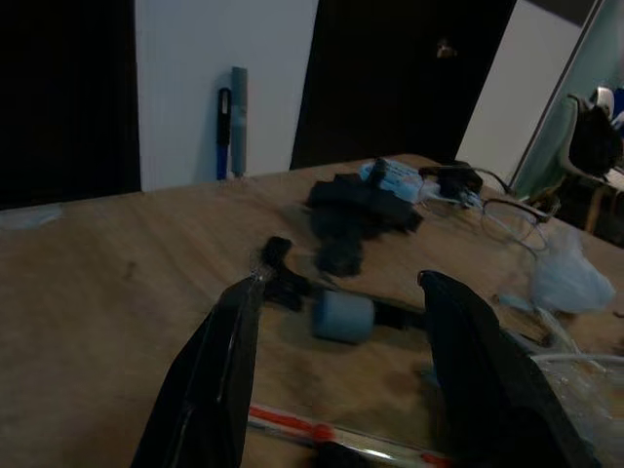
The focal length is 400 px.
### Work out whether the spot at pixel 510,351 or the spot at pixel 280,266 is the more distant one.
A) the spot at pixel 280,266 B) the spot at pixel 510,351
A) the spot at pixel 280,266

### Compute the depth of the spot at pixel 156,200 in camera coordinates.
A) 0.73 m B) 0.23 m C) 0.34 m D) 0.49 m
C) 0.34 m

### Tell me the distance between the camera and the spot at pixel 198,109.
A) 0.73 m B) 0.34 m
A) 0.73 m

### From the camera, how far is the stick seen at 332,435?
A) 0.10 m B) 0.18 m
B) 0.18 m

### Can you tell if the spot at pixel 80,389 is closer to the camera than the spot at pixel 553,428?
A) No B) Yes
A) No

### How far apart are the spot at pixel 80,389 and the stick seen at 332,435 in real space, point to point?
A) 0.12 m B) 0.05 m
A) 0.12 m

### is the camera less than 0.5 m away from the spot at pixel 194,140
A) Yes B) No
B) No

